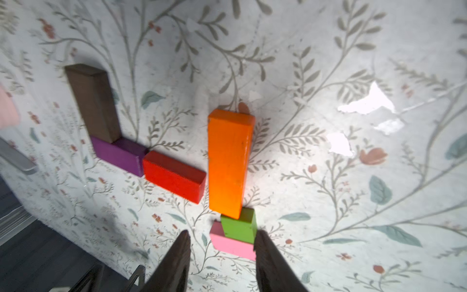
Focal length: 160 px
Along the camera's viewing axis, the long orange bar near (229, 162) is 12 cm out.
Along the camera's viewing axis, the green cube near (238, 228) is 16 cm out.
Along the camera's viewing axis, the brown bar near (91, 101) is 14 cm out.
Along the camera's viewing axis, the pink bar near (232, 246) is 18 cm out.
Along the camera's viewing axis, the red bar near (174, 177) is 15 cm out.
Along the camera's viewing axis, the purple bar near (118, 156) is 17 cm out.
